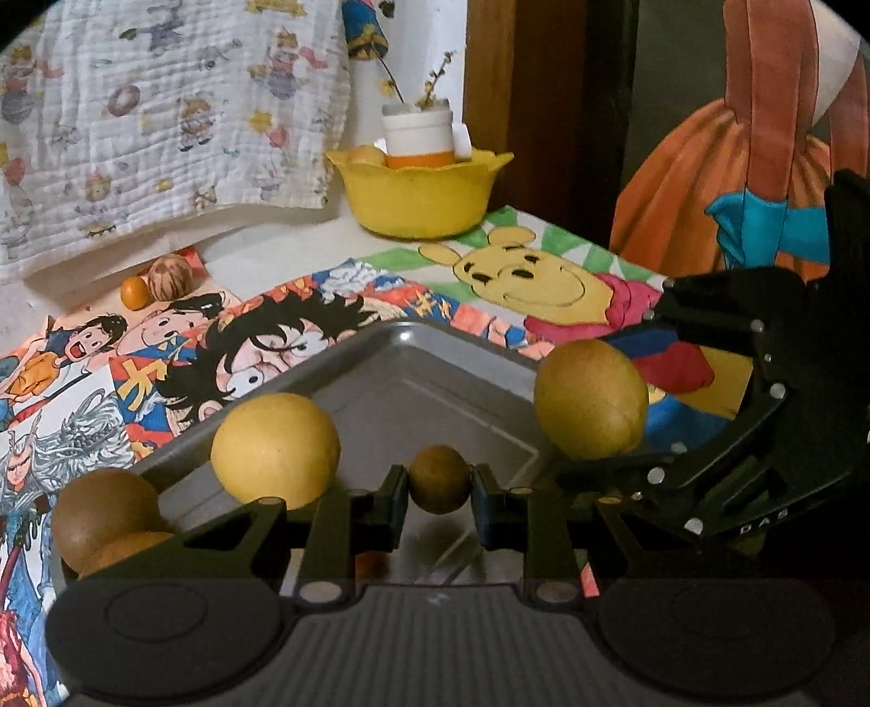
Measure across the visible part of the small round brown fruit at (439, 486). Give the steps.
Physical size ≈ 2.8 cm
Opposite edges: (438, 445), (440, 514)
Apparent size = √((440 − 438)² + (514 − 445)²) = 69 px
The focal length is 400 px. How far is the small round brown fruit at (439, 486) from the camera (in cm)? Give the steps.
Distance = focal length × physical size ÷ apparent size = 400 × 2.8 ÷ 69 = 16.2 cm
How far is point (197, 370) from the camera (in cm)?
26.5
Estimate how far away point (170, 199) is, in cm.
32.7
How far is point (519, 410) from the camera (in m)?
0.24
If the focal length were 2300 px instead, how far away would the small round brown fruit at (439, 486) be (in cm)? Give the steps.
Distance = focal length × physical size ÷ apparent size = 2300 × 2.8 ÷ 69 = 93.3 cm
